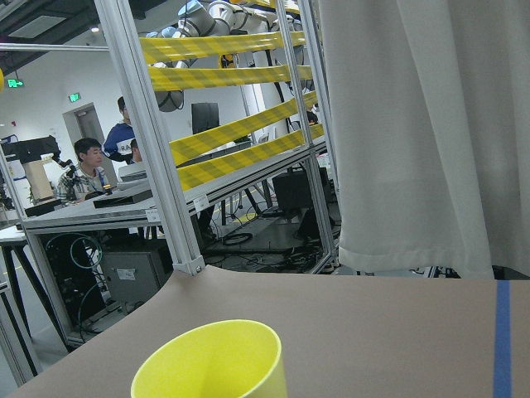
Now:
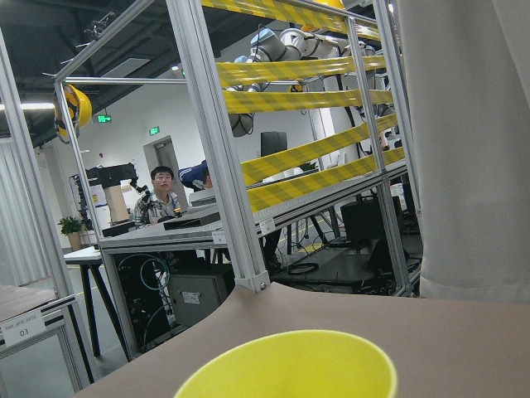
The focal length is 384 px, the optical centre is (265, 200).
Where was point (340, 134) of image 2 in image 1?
[270, 110]
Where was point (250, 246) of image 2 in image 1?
[185, 232]
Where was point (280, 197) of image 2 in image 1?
[213, 174]
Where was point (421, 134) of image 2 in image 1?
[338, 121]
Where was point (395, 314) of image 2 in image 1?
[307, 290]
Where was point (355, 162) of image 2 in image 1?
[284, 137]
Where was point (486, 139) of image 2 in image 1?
[393, 126]
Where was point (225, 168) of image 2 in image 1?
[160, 166]
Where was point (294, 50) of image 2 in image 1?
[223, 24]
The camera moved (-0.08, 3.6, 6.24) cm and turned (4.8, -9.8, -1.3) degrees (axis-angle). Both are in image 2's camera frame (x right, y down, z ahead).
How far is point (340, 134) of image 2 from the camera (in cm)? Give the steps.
Match in image 1: (270, 110)
Lens distortion: small
With the camera's turn undone = (270, 110) rotated by (-4.8, 9.8, 1.3) degrees = (338, 143)
Disparity in y = 143 − 134 = 9 px, too small to triangulate
Estimated depth ≈ 199.4 cm
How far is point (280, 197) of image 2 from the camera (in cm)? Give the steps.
Match in image 1: (213, 174)
Lens distortion: small
With the camera's turn undone = (213, 174) rotated by (-4.8, 9.8, 1.3) degrees = (279, 206)
Disparity in y = 206 − 197 = 9 px, too small to triangulate
Estimated depth ≈ 158.6 cm
